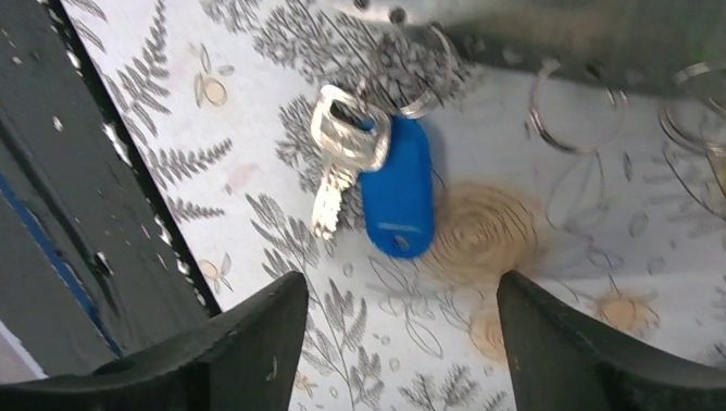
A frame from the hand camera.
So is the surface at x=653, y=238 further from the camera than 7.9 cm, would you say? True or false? true
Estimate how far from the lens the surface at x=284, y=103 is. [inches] Maybe 5.6 in.
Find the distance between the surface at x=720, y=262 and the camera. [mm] The camera is 126 mm from the surface at x=720, y=262.
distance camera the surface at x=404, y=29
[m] Somewhere near 0.121 m.
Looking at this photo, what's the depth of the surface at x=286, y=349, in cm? It's roughly 12.4 cm from the lens.
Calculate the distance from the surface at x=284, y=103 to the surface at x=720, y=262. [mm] approx 135 mm
